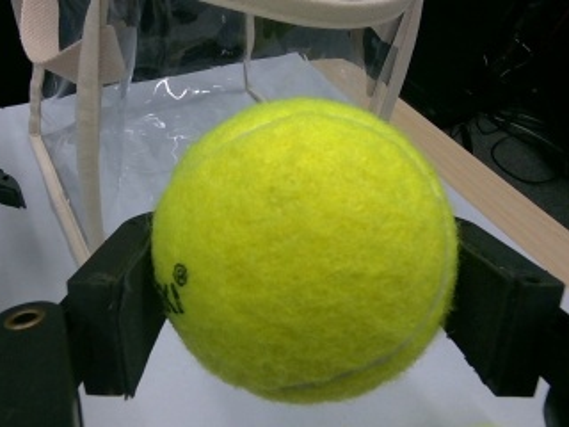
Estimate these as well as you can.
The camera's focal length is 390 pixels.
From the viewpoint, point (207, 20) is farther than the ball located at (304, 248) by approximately 327 mm.
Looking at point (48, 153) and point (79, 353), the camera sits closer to point (79, 353).
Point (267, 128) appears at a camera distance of 69 mm.
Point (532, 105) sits 1772 mm from the camera.
